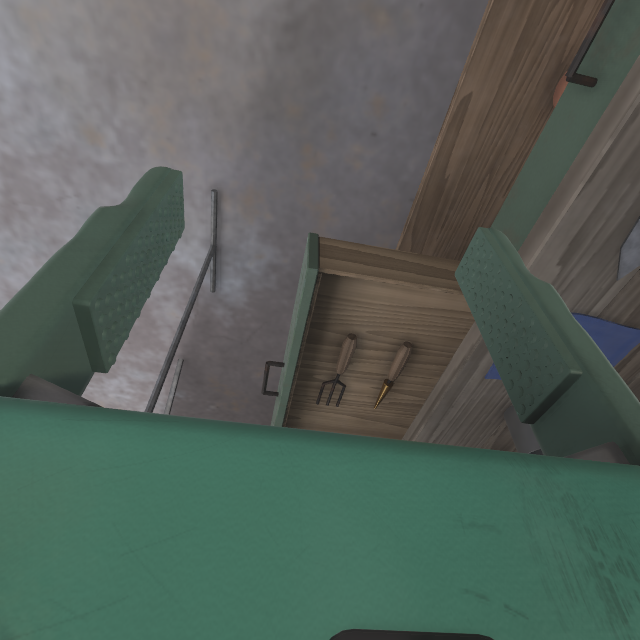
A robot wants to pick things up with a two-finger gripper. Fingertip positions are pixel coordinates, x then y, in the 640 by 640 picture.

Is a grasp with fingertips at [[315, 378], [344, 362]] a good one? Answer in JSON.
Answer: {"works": false, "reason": "finger_hits_object"}

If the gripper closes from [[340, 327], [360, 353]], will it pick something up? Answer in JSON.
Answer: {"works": true}

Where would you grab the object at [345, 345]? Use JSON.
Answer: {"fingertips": [[334, 350], [355, 352]]}

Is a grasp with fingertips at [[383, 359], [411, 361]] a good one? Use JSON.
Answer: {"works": true}

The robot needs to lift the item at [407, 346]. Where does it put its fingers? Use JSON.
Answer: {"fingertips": [[379, 377], [399, 381]]}

